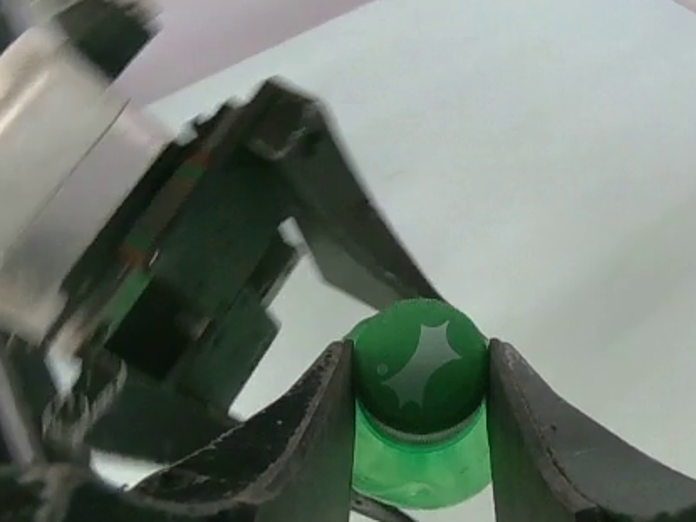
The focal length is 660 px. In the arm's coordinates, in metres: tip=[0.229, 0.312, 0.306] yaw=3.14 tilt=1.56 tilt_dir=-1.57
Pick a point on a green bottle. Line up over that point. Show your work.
Green bottle: pixel (421, 358)
Where the gripper would land: (421, 356)
Offset right in the image ≈ 0.001 m
Offset up in the image ≈ -0.007 m
Image right, in the arm's axes = (cos(yaw), sin(yaw)) = (cos(3.14), sin(3.14)) = (-1.000, 0.002)
Image up, in the arm's axes = (-sin(yaw), cos(yaw)) = (-0.002, -1.000)
Move = offset right × image right + offset up × image up = 0.001 × (-1.000, 0.002) + (-0.007) × (-0.002, -1.000) = (-0.001, 0.007) m
Target = tip + move = (0.229, 0.312) + (-0.001, 0.007) = (0.228, 0.319) m
Distance to move = √((-0.001)² + 0.007²) = 0.007 m
Lined up already (within 0.02 m)? 0.007 < 0.02, so yes
